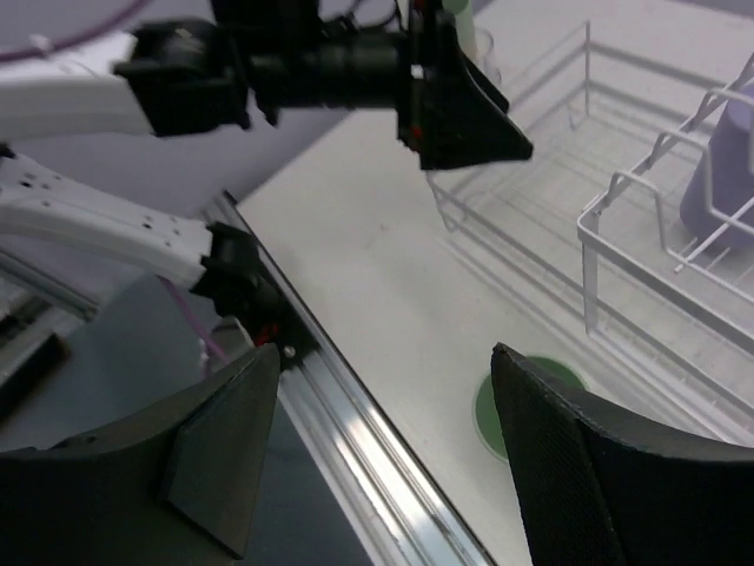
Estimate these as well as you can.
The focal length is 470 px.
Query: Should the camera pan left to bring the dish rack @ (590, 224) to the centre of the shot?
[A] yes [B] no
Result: [B]
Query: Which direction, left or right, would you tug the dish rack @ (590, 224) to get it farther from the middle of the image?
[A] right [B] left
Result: [A]
